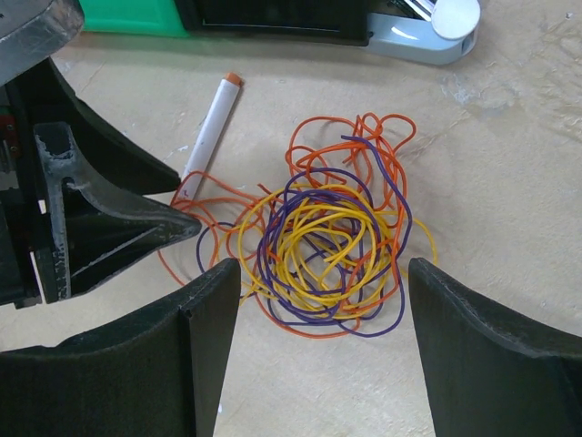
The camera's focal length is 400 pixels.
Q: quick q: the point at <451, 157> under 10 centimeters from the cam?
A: no
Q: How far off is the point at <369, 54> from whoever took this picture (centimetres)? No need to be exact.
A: 25
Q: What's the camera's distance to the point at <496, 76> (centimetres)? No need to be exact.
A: 22
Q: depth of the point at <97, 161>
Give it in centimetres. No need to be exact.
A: 21
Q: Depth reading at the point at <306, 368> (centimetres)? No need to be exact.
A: 26
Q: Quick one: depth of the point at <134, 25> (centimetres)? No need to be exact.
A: 27
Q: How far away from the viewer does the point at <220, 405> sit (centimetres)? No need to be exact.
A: 28
